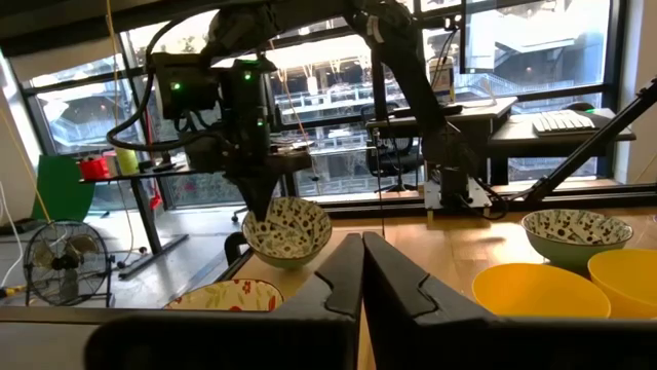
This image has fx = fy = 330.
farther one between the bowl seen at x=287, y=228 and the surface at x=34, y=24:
The surface at x=34, y=24
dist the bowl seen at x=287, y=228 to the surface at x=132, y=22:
3.81 m
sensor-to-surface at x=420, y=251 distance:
0.55 m
